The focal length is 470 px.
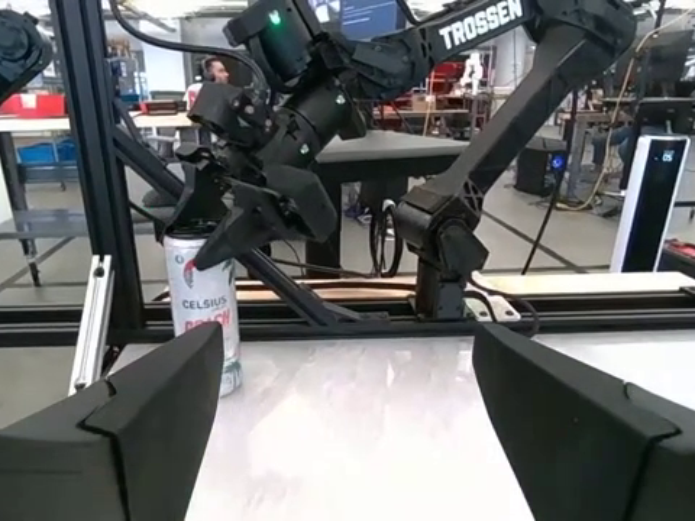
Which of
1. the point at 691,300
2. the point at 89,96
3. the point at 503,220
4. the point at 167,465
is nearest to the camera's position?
the point at 167,465

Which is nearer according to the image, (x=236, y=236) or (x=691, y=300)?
(x=236, y=236)

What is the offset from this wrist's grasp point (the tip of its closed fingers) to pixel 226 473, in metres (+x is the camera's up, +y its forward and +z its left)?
(-0.139, 0.229, 0.090)

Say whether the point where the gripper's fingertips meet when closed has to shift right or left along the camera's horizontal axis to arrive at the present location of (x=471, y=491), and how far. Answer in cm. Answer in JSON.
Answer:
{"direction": "right", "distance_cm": 8.5}

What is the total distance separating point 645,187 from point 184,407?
2.238 meters

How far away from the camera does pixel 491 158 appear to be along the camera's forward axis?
509 millimetres

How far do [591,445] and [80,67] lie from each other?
0.477 m

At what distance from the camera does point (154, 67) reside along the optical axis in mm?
4015

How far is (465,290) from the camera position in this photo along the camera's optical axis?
1.955ft

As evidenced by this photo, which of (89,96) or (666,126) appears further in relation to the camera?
(666,126)

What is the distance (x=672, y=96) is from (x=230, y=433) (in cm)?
482.5

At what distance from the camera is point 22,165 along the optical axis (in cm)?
271.0

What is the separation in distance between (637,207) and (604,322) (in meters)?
1.693

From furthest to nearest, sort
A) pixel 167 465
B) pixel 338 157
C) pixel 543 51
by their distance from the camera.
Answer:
1. pixel 338 157
2. pixel 543 51
3. pixel 167 465

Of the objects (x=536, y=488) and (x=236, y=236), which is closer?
(x=536, y=488)

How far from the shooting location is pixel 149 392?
6.7 cm

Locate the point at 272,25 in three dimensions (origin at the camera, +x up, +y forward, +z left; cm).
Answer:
(19.0, 37.5, 6.1)

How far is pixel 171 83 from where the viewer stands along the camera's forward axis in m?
4.083

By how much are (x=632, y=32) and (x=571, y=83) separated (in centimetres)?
7.2

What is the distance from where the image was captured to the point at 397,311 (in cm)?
57.5

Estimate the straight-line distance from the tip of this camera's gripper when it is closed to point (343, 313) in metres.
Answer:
0.424

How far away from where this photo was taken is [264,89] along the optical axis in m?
0.375

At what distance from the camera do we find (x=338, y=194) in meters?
0.955

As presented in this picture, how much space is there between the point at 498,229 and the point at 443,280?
3470 mm

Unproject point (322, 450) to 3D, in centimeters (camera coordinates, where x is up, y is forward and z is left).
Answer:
(-14.9, 36.6, 2.1)

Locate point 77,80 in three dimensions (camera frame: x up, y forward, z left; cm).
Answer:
(16.5, 40.6, 24.6)

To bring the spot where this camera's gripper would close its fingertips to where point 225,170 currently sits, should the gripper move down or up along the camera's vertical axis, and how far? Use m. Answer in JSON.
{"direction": "up", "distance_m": 0.097}
